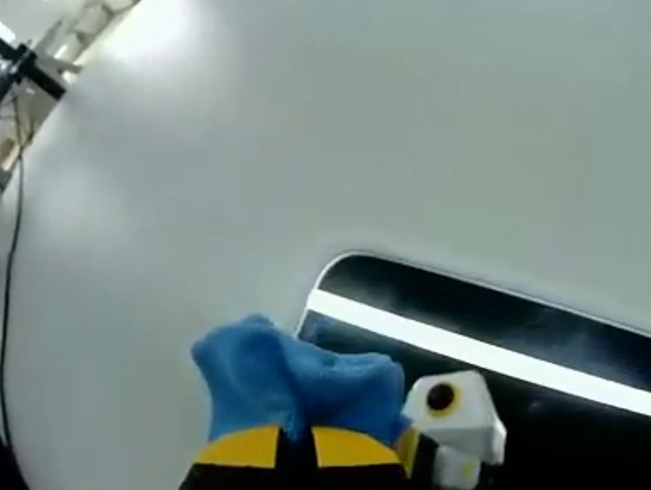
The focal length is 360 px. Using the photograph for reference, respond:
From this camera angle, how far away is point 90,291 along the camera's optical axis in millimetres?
210

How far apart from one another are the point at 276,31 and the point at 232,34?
0.178 ft

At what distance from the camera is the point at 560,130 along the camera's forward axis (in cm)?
15.0

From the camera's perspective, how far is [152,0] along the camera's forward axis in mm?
471

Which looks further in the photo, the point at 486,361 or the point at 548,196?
the point at 548,196

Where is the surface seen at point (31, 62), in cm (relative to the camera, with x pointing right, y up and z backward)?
(-60.7, 41.3, -49.9)

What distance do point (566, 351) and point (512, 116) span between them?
118 millimetres

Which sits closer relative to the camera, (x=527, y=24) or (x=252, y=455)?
(x=252, y=455)

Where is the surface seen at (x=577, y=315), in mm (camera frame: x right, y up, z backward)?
(99, -25, -113)

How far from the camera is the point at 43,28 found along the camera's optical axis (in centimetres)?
273.9

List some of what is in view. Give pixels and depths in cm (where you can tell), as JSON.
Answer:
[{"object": "dark mirror", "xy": [565, 359]}, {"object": "white desk", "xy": [396, 106], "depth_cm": 18.7}]

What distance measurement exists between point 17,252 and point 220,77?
0.287 metres

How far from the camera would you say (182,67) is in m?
0.292

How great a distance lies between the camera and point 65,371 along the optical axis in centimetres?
19.0

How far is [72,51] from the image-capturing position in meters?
3.190

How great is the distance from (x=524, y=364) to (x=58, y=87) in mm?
925

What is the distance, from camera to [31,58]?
0.497 meters

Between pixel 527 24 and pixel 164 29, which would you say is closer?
pixel 527 24
